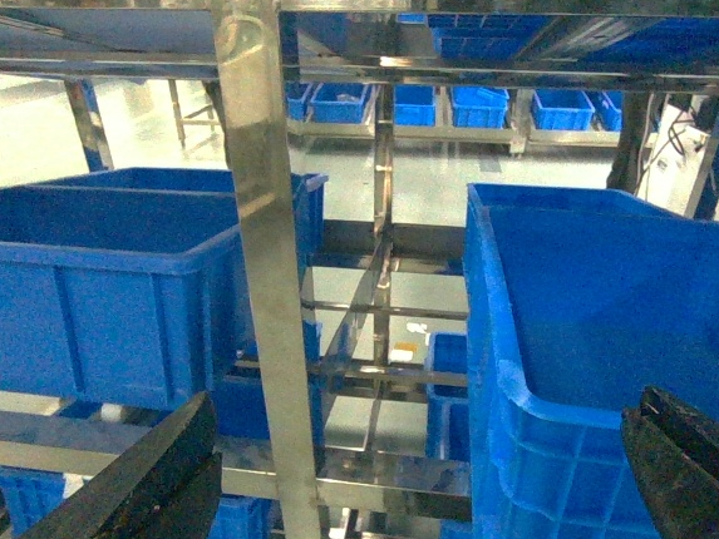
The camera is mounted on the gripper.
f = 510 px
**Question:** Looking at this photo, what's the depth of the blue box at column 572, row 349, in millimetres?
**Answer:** Roughly 624 millimetres

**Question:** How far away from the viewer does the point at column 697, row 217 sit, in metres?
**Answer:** Roughly 0.987 metres

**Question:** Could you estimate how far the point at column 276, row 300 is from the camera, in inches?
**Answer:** Roughly 14.2 inches

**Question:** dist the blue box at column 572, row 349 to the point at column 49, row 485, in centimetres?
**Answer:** Roughly 76.7 centimetres

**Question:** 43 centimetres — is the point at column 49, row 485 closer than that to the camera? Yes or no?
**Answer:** No

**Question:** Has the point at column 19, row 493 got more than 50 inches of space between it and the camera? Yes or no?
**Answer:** No

